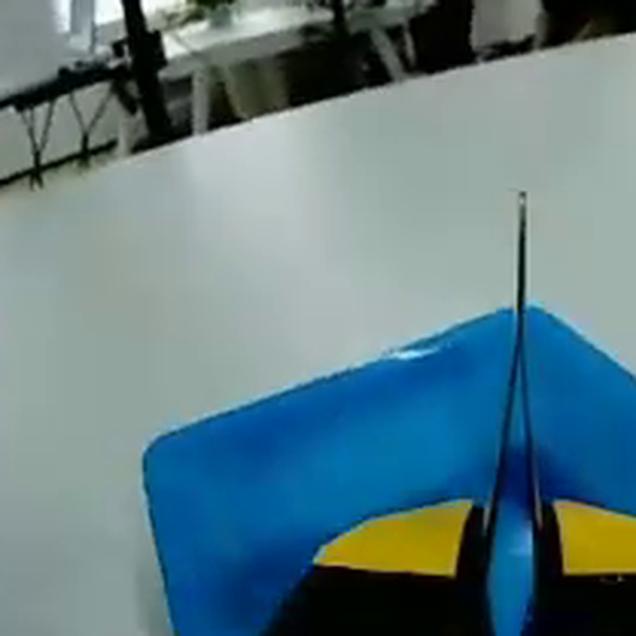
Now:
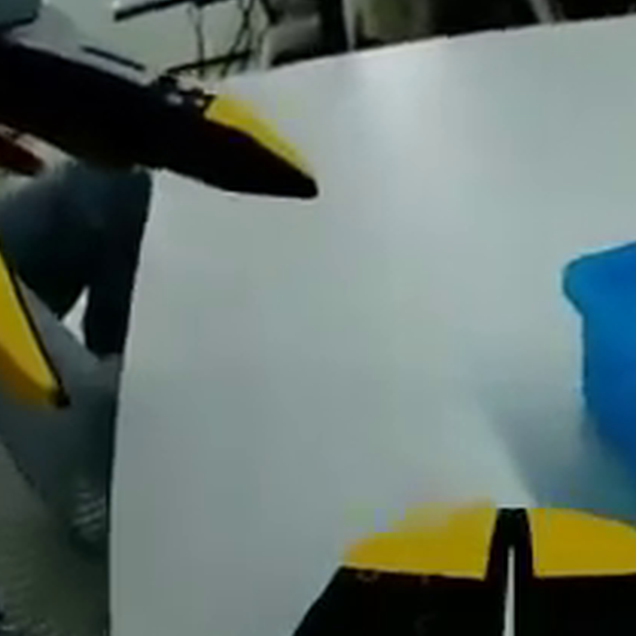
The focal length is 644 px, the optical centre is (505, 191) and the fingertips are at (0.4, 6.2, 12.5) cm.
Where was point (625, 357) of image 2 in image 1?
[201, 552]
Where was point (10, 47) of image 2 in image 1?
out of view
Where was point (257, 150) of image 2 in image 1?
out of view
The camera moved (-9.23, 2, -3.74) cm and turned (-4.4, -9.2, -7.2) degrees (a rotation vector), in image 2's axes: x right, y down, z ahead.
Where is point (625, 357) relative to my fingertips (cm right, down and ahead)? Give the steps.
Same point in image 1: (201, 552)
Lens distortion: too large to triangulate
Depth ≈ 17.0 cm
Right of the camera ≈ 3.3 cm
Down from the camera ≈ 4.5 cm
Offset = (right, down, depth) - fingertips = (3.3, 4.5, 17.0) - (0.4, 6.2, 12.5) = (2.9, -1.7, 4.5) cm
Would closing now pinch that exact spot? no
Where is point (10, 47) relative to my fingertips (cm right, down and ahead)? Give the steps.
Same point in image 1: out of view, so can't triangulate
Depth ≈ 16.1 cm
Right of the camera ≈ -16.2 cm
Down from the camera ≈ -4.7 cm
Offset = (right, down, depth) - fingertips = (-16.2, -4.7, 16.1) - (0.4, 6.2, 12.5) = (-16.6, -10.9, 3.6) cm
Would closing now pinch that exact spot? no
